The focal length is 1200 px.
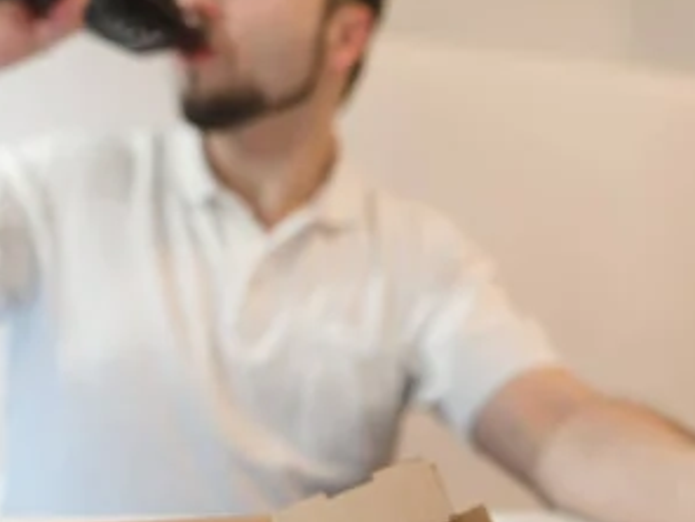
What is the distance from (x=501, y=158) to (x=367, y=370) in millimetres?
355

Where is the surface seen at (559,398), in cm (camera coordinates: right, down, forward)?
(17, 11, 97)

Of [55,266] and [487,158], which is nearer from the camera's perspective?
[55,266]

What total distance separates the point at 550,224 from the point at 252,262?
1.26 feet

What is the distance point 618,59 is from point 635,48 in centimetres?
3

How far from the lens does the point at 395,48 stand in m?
1.33

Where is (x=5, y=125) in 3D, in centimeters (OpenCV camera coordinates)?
(-36, -14, 124)

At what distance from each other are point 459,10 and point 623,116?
0.37 metres

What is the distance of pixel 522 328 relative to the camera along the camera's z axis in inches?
41.7

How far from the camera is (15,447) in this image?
3.60 feet

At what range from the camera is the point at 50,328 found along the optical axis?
3.51 ft

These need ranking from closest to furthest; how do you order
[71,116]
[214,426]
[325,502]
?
[325,502], [214,426], [71,116]

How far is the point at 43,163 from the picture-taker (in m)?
1.12

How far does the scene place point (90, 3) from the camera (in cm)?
101

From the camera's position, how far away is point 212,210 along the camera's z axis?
1.12 m

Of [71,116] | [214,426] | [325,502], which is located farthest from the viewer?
[71,116]

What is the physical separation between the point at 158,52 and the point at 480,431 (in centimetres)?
47

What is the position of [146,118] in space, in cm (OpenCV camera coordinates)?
(-21, -15, 127)

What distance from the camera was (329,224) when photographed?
3.69 ft

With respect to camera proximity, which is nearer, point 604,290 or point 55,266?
point 55,266

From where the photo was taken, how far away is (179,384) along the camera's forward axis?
104 cm

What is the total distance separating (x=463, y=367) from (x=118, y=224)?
0.34m
